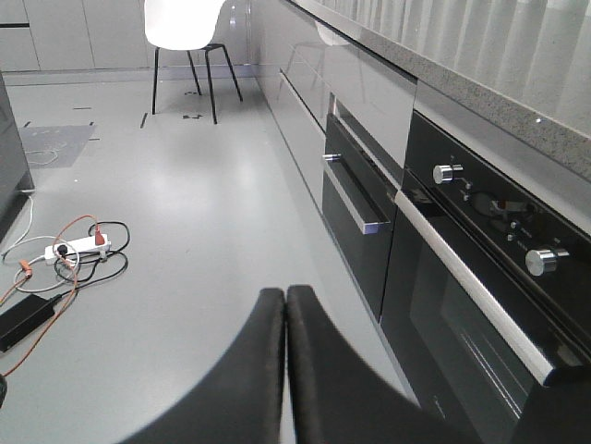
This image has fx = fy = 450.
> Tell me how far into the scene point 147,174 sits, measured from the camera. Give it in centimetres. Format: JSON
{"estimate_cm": 225.0}
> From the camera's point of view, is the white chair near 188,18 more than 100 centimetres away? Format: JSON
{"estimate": true}
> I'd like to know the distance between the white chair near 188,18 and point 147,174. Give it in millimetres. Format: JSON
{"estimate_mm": 1125}
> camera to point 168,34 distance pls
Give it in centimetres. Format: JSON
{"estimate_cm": 283.8}
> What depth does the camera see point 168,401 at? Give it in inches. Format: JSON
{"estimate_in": 45.2}
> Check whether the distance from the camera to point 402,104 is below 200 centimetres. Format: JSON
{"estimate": true}
